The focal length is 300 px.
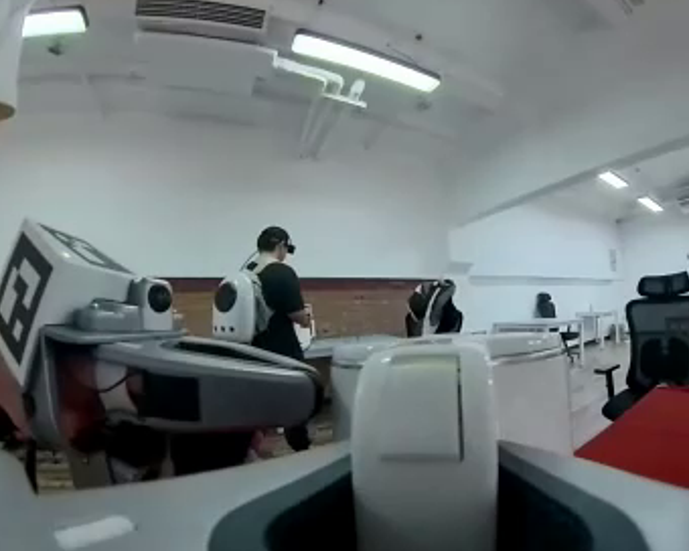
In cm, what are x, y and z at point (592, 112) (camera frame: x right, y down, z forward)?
(187.0, -137.3, 172.4)

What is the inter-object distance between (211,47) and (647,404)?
2748mm

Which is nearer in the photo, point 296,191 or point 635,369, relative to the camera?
point 635,369

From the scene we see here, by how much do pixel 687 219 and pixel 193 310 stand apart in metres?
7.63

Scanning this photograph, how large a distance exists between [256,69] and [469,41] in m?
1.74

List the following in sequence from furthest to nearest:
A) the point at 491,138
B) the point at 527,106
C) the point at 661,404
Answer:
the point at 491,138, the point at 527,106, the point at 661,404

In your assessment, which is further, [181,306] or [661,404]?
[181,306]

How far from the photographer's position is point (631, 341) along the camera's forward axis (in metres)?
1.22

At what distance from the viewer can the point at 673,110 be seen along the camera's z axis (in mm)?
1111

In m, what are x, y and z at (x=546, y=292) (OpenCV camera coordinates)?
(3.196, 0.261, 4.134)

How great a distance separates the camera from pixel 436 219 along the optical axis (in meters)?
3.66

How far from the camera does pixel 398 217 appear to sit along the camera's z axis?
3529mm

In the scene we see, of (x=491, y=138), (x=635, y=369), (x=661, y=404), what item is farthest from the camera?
(x=491, y=138)

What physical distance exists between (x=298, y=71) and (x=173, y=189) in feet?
5.65

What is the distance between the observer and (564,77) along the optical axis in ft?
6.33

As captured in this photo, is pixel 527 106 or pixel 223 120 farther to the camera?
pixel 223 120

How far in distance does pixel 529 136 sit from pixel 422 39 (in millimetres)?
1327

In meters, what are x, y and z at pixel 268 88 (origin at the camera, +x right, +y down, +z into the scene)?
(-0.642, -1.417, 2.215)

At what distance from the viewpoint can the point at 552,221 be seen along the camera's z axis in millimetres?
4230

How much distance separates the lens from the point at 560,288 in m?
4.17

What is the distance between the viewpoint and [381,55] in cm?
191.6

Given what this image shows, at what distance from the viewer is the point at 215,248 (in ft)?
9.85

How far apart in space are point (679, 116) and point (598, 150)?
67.7 centimetres
